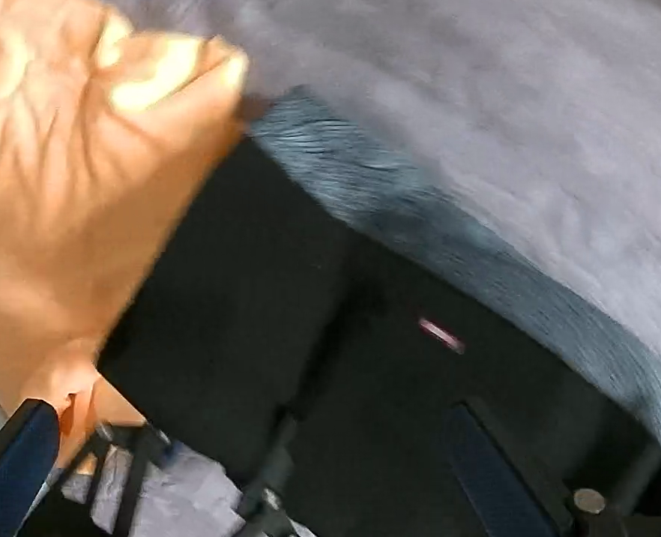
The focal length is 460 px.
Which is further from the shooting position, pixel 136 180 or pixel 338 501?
pixel 136 180

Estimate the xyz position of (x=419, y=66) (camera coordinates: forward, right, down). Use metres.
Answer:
(0.272, 0.061, -0.128)

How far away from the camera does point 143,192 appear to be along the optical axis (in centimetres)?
29.0

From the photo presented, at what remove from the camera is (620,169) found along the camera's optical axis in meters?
0.243

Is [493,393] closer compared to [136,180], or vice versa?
[493,393]

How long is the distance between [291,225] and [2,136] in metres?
0.308

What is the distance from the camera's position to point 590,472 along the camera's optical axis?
211mm

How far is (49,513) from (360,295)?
183 mm

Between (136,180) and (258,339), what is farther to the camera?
(136,180)

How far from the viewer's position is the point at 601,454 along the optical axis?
212mm

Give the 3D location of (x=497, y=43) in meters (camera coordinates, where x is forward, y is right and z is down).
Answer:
(0.256, 0.112, -0.141)

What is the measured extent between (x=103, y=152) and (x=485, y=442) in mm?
314

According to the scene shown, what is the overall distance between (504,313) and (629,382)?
95 mm

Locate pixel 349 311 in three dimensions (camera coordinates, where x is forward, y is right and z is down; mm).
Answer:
(241, 10, 22)

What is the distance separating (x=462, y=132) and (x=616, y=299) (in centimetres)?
14.1

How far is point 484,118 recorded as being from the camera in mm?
264

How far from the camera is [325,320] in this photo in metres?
0.238

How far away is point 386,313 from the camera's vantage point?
240 millimetres

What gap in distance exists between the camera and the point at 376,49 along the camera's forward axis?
27.8 centimetres

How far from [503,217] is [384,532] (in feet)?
0.628

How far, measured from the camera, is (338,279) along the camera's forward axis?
24.3cm
